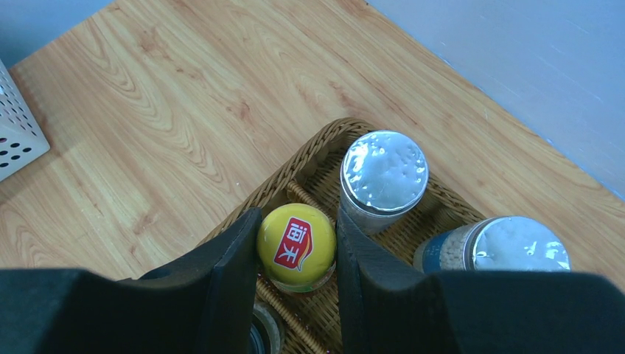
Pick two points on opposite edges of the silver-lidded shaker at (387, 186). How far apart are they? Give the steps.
True size ≈ 5.7 cm
Edge pixels: (352, 144), (408, 210)
Size in the image = √((408 - 352)² + (210 - 144)²) = 87 px
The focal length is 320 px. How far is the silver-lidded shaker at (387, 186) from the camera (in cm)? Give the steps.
Distance from the camera = focal length · true size / size in the image = 320 · 5.7 / 87 = 21.0 cm
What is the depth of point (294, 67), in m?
0.43
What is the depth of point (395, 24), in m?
0.44
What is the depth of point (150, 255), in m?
0.36
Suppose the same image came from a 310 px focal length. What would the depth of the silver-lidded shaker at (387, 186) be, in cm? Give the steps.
Distance from the camera = focal length · true size / size in the image = 310 · 5.7 / 87 = 20.3 cm
